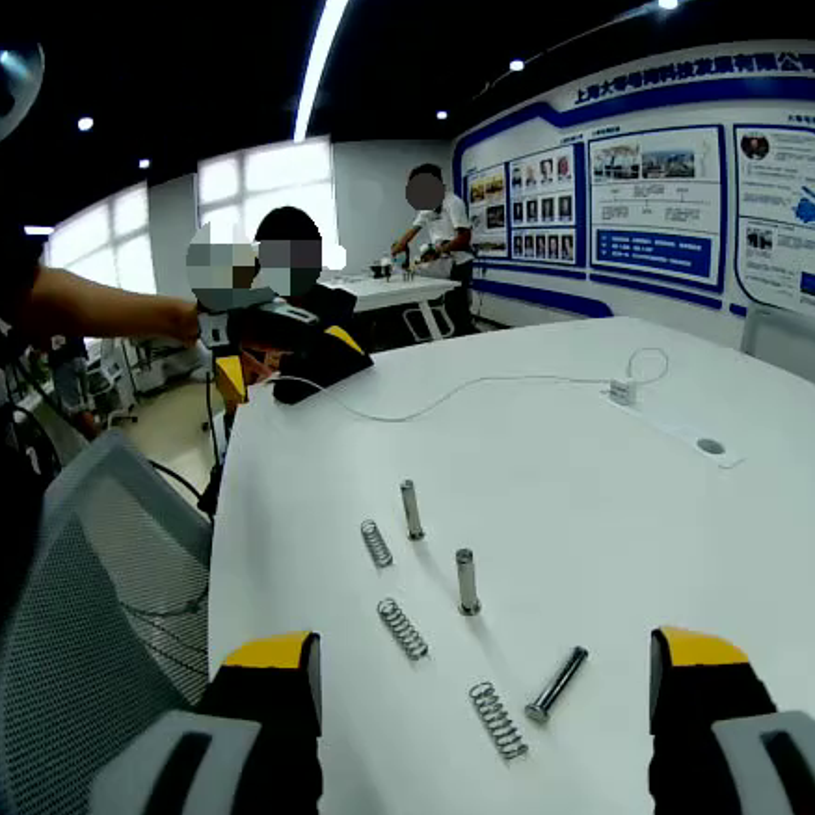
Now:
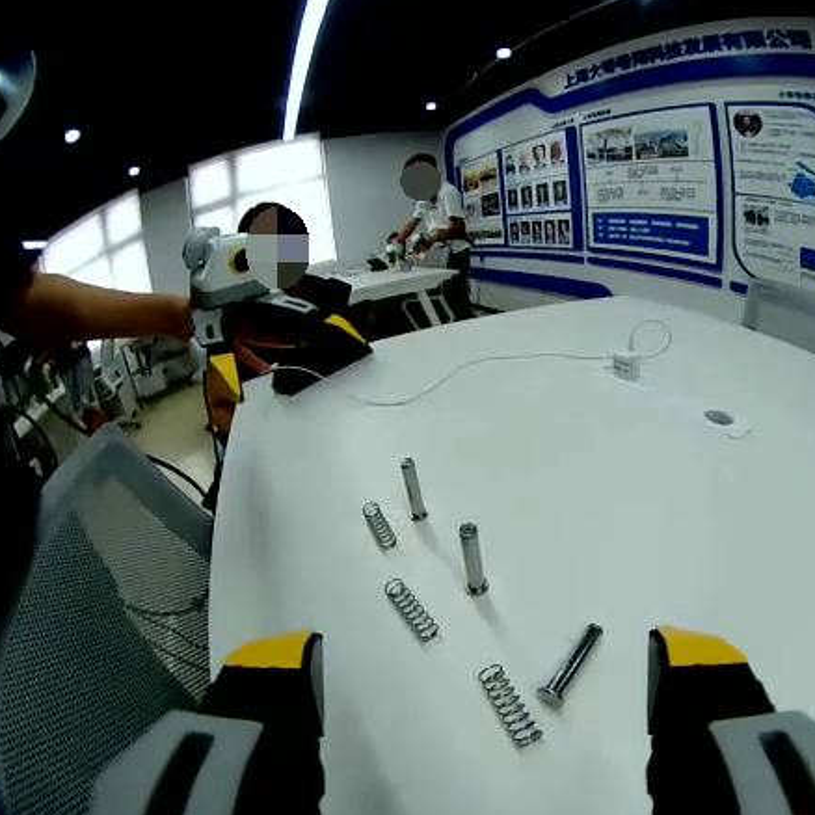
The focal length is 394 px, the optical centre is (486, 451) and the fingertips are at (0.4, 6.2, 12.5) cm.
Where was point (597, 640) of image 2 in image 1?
[583, 662]
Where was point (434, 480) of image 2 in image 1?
[431, 500]
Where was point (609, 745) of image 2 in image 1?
[592, 758]
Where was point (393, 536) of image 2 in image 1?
[389, 555]
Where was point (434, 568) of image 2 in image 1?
[428, 588]
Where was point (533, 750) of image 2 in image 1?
[519, 763]
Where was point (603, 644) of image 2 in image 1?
[588, 665]
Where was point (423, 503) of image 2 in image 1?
[420, 524]
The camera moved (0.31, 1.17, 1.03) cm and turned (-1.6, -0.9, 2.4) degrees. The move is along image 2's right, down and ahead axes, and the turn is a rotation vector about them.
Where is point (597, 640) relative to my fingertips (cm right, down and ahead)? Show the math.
In image 1: (583, 662)
Lens distortion: too large to triangulate
Depth by eye ≈ 22.1 cm
Right of the camera ≈ 7.0 cm
Down from the camera ≈ 12.0 cm
Offset = (right, down, depth) - fingertips = (7.0, 12.0, 22.1) - (0.4, 6.2, 12.5) = (6.6, 5.8, 9.6) cm
Between the fingers? no
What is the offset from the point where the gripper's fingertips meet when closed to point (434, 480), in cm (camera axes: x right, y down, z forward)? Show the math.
In image 1: (431, 500)
Lens distortion: small
Without the rotation = (431, 500) rotated by (1.6, 0.9, -2.4) degrees = (439, 491)
Disparity in y = 491 - 480 = 11 px
Pixels from centre = 491 - 451 = 40 px
Depth = (focal length × move down - pixels from centre × move ahead) / disparity = (394 × 1.17 - 40 × 1.03) / 11 = (460.98 - 41.2) / 11 = 419.78 / 11 = 38.2 cm
Right of the camera = (x - centre x) × depth / focal length = (434 - 486) × 38.2 / 394 = -5.0 cm
Down from the camera = (y - centre y) × depth / focal length = (480 - 451) × 38.2 / 394 = 2.8 cm
Offset = (right, down, depth) - fingertips = (-5.0, 2.8, 38.2) - (0.4, 6.2, 12.5) = (-5.4, -3.4, 25.7) cm
Between the fingers? no
